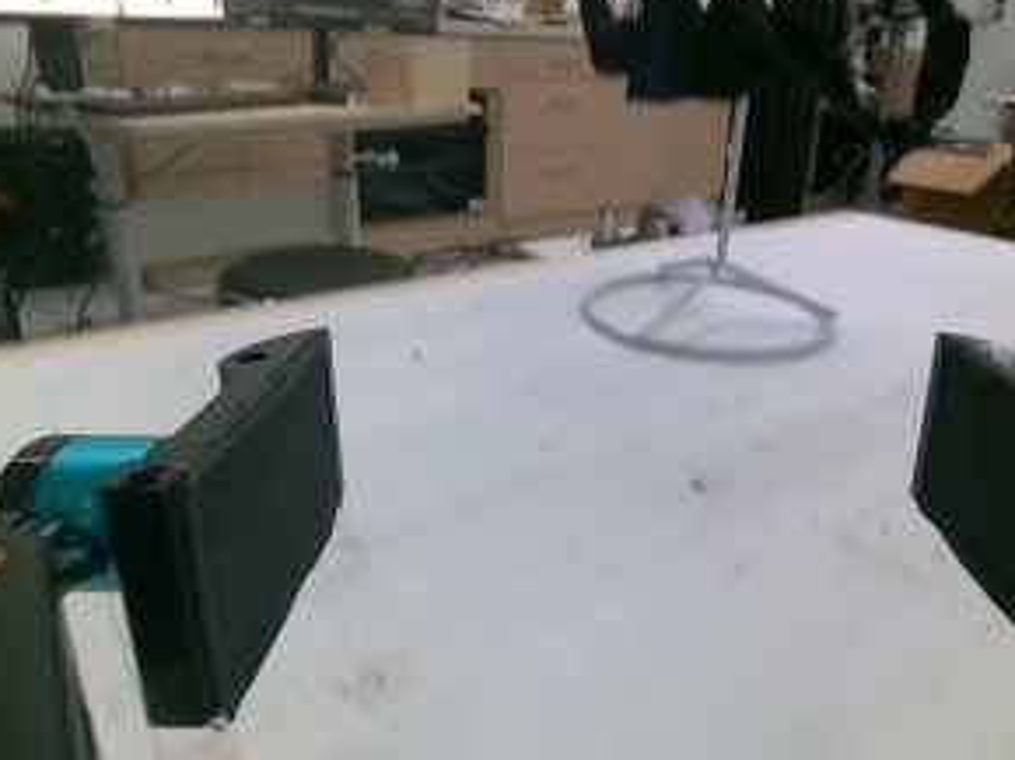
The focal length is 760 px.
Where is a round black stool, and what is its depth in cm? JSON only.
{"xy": [292, 271], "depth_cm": 121.6}
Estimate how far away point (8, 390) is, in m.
0.30
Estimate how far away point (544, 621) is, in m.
0.19
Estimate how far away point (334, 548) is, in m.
0.22
